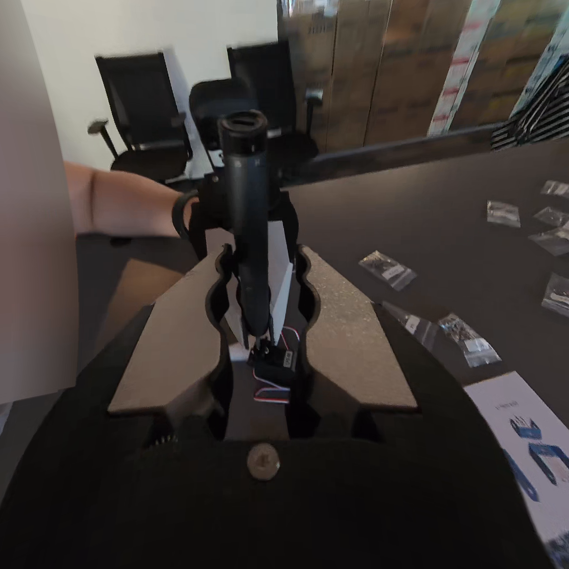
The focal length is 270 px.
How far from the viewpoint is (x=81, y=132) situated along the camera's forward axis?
193.1 centimetres

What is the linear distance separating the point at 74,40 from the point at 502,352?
2.563 metres

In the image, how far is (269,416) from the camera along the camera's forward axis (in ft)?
0.848

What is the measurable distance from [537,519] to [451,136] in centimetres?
360.0

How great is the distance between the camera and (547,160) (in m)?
0.532

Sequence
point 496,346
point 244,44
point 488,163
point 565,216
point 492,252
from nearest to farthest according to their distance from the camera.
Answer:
point 496,346 < point 492,252 < point 565,216 < point 488,163 < point 244,44

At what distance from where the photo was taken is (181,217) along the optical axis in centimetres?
33.2

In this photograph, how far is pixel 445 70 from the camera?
2448mm

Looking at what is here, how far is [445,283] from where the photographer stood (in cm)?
35.3

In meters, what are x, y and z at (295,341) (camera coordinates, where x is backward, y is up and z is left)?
(-0.305, -0.061, -0.010)

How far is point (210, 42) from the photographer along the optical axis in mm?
1757

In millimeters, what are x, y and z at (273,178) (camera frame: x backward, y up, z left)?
(-247, 98, 12)

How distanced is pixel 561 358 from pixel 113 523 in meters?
0.388

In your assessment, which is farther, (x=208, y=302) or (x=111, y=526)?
(x=208, y=302)

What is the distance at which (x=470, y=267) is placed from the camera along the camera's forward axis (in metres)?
0.368

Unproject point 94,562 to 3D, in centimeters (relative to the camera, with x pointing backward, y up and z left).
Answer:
(-4.0, -4.0, 2.8)

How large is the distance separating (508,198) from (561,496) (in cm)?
41.0

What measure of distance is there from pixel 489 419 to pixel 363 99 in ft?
9.435

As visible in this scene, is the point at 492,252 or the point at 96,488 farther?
the point at 492,252

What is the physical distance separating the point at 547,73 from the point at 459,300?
395.7cm

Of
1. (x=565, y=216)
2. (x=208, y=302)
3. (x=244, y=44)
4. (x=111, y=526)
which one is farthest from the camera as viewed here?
(x=244, y=44)

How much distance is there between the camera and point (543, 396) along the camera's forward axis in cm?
27.0

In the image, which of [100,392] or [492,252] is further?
[492,252]
